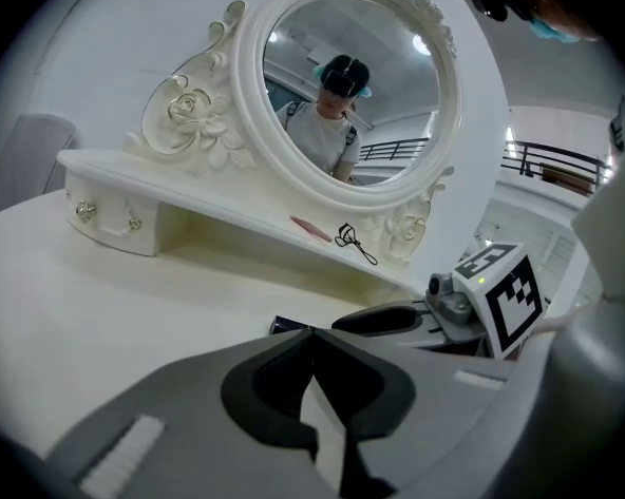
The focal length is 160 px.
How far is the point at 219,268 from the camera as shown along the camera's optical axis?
20.0 cm

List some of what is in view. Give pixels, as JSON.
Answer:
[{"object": "oval mirror", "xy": [348, 92]}]

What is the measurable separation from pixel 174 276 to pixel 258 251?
14.3 centimetres

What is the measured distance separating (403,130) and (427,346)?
15.980 feet

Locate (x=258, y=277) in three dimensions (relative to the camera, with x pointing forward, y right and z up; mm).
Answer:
(228, -81, -42)

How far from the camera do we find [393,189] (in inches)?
12.08

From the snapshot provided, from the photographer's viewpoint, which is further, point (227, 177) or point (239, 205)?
point (227, 177)

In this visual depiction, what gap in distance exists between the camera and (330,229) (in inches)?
12.21

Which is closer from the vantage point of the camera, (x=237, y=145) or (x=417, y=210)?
(x=237, y=145)

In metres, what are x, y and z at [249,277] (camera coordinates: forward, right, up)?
(0.219, -0.090, -0.041)

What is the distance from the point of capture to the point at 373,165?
407.6 cm

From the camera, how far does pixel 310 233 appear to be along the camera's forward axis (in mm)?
222

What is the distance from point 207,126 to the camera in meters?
0.181

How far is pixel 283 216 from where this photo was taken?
0.246 m

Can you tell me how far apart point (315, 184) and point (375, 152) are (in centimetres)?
505.6

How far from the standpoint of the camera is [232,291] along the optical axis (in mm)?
180

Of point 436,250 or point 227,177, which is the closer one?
point 227,177

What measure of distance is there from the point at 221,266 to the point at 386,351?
0.218 m
